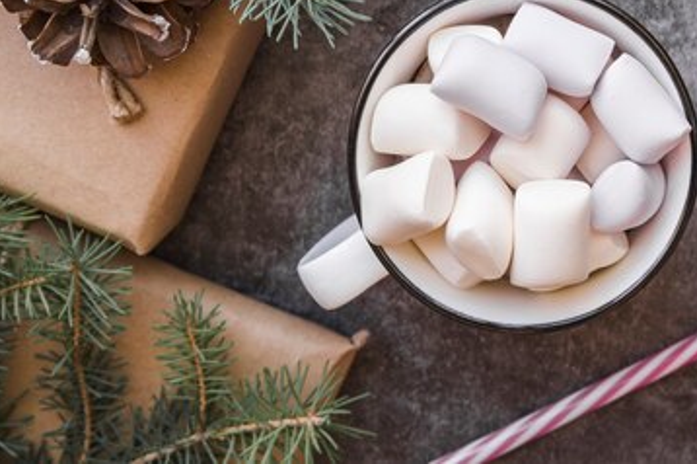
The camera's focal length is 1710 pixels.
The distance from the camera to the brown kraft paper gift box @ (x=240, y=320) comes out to 0.47 m.
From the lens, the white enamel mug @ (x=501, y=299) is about 0.43 m away.
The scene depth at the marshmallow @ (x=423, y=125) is 0.42 m.
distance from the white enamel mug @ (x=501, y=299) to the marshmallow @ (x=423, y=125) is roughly 0.05 m
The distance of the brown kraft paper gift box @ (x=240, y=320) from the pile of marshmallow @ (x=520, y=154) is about 0.11 m.
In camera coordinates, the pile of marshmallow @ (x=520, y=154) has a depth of 0.42 m.
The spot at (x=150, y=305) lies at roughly 0.47 m from the camera.
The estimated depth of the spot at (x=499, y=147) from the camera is 0.43 m.
